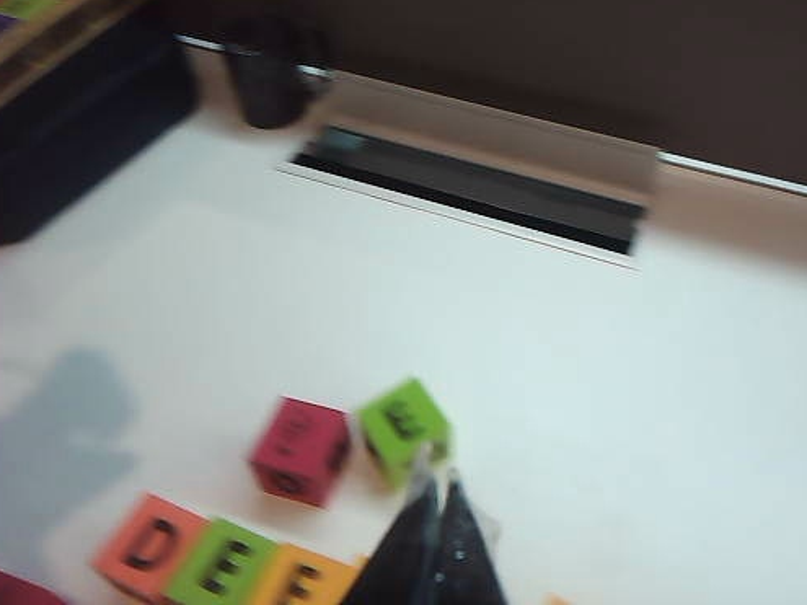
Input: So if the lime-green block at <403, 418> were to go to where the red block at <297, 459> is, what's that move in the camera's left/right, up/down and forward/back?
Output: Left 6.8 centimetres / down 2.1 centimetres / back 2.4 centimetres
Input: What horizontal direction, left or right, takes the lime-green block at <403, 418> to the orange block at <152, 540> in this picture?
Output: Left
Input: Does the red block at <297, 459> measure narrower than 4 centimetres? (Y/N)
Output: N
Input: Should the orange block at <152, 540> go down or up in the frame in order to reach the lime-green block at <403, 418>?
Output: Up
